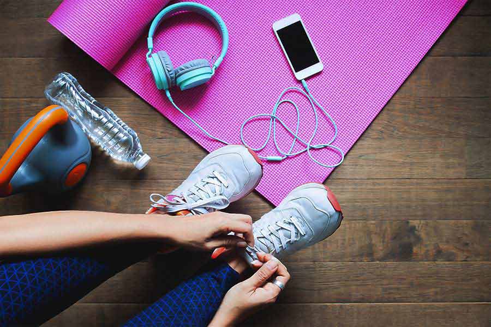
3D dist the headphone ear cup at <192, 73> to the white smartphone at <297, 46> ... 20.8 centimeters.
the headphone ear cup at <192, 73> observed depth ... 101.6 centimeters.
the clear plastic water bottle at <96, 120> vs the surface at <114, 235> farther ... The clear plastic water bottle at <96, 120>.
depth to the white smartphone at <297, 46> ... 106.7 centimeters.
range to the white sneaker at <213, 183> ... 102.6 centimeters.
